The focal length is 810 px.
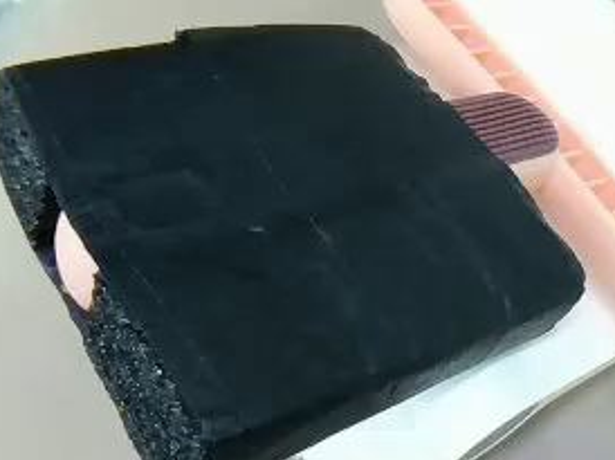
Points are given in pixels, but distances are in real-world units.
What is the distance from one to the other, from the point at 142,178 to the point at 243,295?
27 millimetres

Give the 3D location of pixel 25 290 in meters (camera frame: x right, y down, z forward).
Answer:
(-0.110, 0.022, 0.304)

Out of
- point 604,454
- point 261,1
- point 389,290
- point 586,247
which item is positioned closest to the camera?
point 389,290

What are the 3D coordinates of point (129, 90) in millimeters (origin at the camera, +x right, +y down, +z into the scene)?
(-32, -25, 141)

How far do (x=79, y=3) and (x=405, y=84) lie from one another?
0.215 meters

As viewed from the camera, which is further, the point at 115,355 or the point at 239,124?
the point at 239,124

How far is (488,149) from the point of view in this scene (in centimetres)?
15.9

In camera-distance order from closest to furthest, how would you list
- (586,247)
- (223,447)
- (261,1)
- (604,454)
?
(223,447) → (586,247) → (604,454) → (261,1)

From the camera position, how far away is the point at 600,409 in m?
0.222

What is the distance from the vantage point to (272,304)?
0.394 ft

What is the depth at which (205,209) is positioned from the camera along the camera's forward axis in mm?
128

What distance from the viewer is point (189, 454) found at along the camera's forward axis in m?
0.105

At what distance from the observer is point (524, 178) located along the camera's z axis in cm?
18.1

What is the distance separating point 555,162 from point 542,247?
46 mm

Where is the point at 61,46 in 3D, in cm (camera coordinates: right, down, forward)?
(-10.4, -7.7, 32.8)

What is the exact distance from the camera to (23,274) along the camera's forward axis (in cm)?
30.6

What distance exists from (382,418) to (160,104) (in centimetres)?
10.0

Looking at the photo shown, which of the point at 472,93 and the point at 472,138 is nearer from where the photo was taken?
the point at 472,138

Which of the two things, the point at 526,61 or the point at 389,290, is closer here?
the point at 389,290

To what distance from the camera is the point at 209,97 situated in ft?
0.478

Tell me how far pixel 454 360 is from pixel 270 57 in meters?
0.069

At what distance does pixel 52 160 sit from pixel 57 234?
12mm

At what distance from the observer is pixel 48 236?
12.9 centimetres
